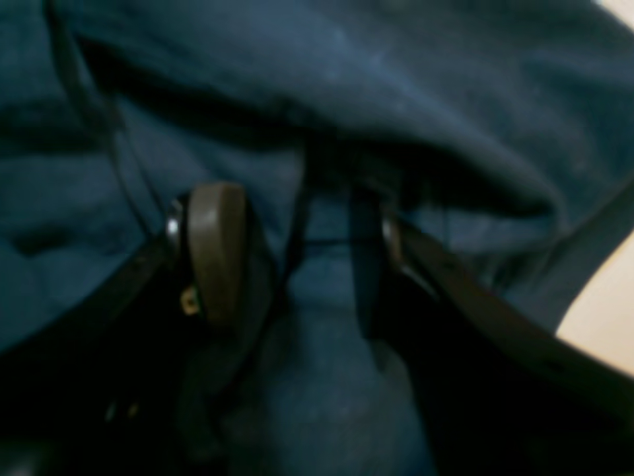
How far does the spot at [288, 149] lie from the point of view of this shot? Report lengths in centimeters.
9.9 cm.
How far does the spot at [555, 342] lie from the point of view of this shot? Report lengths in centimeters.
6.0 cm.
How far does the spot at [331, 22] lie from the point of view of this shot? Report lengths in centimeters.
8.6 cm.
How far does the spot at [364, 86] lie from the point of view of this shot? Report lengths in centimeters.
8.6 cm.
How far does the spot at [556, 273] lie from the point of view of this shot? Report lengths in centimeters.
12.1 cm.
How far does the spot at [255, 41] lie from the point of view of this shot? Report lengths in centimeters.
8.3 cm.
